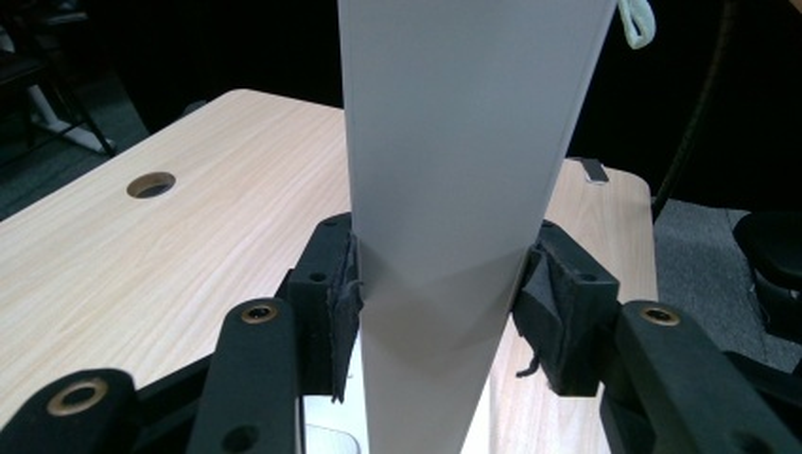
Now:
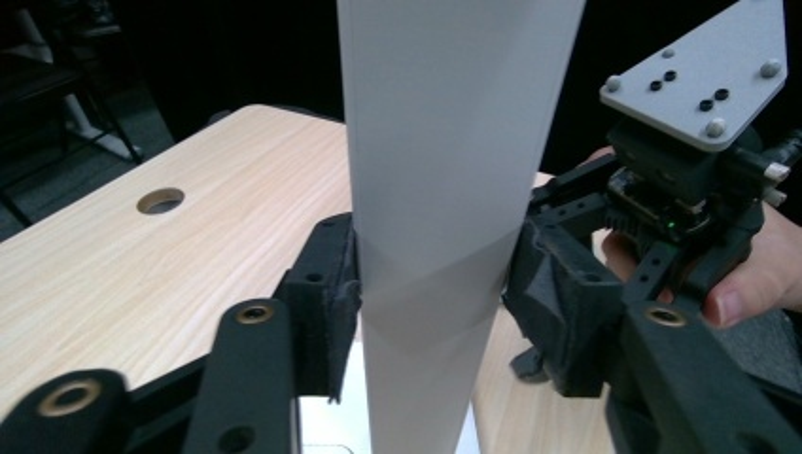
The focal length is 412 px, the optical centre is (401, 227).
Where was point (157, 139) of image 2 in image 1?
[130, 131]
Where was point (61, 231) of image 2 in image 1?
[50, 217]
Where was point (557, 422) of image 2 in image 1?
hidden
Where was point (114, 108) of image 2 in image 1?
[84, 99]
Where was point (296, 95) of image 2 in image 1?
[275, 83]
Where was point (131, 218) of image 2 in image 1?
[123, 202]
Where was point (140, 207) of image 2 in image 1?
[131, 191]
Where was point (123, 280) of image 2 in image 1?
[121, 262]
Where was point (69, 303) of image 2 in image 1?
[66, 286]
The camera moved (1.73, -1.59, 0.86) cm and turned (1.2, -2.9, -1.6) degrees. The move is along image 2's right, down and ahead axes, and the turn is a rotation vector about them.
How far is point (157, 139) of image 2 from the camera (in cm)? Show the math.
Same point in image 1: (130, 131)
Lens distortion: small
Without the rotation = (130, 131) rotated by (-1.2, 2.9, 1.6) degrees = (163, 136)
Parallax in x = 163 − 157 = 6 px, too small to triangulate
Estimated depth ≈ 179.9 cm
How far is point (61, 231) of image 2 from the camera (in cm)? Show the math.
Same point in image 1: (50, 217)
Lens distortion: small
Without the rotation = (50, 217) rotated by (-1.2, 2.9, 1.6) degrees = (85, 217)
Parallax in x = 85 − 61 = 24 px
Pixels from centre = 85 − 401 = -316 px
Depth = (focal length × move right − pixels from centre × move ahead) / parallax = (412 × 1.73 − (-316) × 0.86) / 24 = (712.76 − (-271.76)) / 24 = 984.52 / 24 = 41.0 cm
